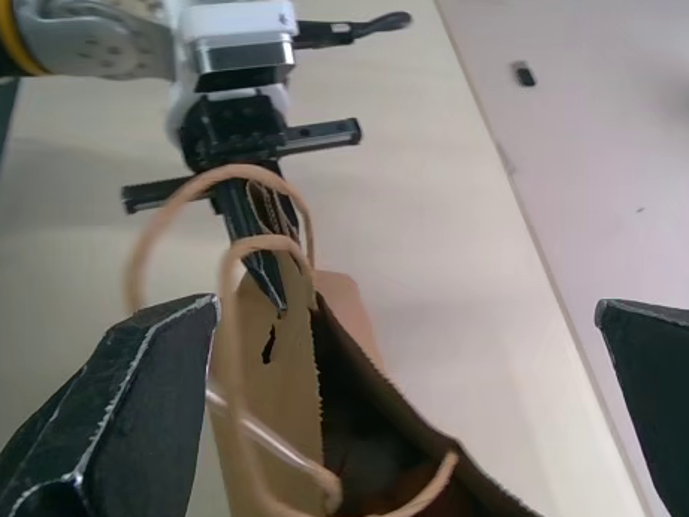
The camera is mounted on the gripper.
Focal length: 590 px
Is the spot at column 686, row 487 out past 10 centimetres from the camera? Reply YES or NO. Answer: NO
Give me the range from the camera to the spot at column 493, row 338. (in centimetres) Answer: 38.5 centimetres
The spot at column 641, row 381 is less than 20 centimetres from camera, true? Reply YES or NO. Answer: YES
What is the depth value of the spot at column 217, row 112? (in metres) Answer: 0.281 metres
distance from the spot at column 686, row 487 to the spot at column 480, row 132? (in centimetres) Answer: 44.8 centimetres
